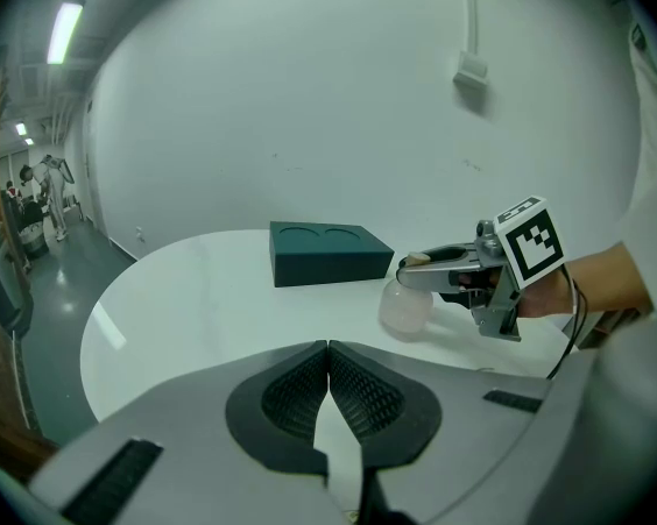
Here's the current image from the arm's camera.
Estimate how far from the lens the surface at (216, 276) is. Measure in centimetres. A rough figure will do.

29 cm

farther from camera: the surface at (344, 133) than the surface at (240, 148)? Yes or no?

no

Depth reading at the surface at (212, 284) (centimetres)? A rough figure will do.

27 cm

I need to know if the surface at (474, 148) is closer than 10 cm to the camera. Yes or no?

no

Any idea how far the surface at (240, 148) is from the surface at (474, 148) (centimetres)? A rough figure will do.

75 cm

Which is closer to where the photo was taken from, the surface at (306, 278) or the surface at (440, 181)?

the surface at (306, 278)

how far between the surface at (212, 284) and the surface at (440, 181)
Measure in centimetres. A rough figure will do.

60 cm

